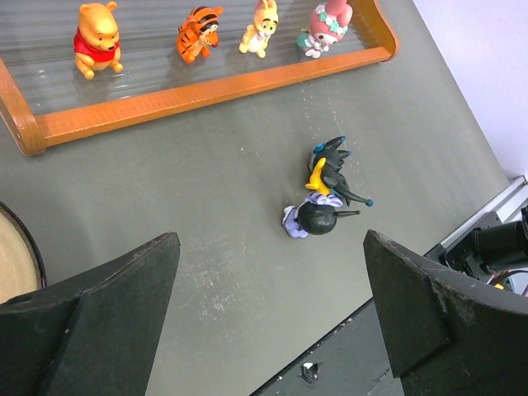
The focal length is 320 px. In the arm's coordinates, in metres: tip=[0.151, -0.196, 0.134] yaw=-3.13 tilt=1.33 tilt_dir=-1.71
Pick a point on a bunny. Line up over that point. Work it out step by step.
Bunny: at (259, 32)
Where the gripper would land: (187, 279)
Gap right in the picture ≈ 0.030 m
Gap up in the picture ≈ 0.233 m
Picture right, in the arm's axes = (cos(yaw), sin(yaw)) = (cos(-3.13), sin(-3.13)) = (-1.000, -0.012)
Picture up, in the arm's axes = (-sin(yaw), cos(yaw)) = (0.012, -1.000)
Move = gap right × picture right + gap up × picture up = 0.030 × (-1.000, -0.012) + 0.233 × (0.012, -1.000) = (-0.027, -0.233) m
New position = tip + move = (0.151, -0.196) + (-0.027, -0.233) = (0.124, -0.429) m
Length of the move = √((-0.027)² + (-0.233)²) = 0.235 m
Lined up before the move (within 0.02 m)? 0.235 ≥ 0.02, so no
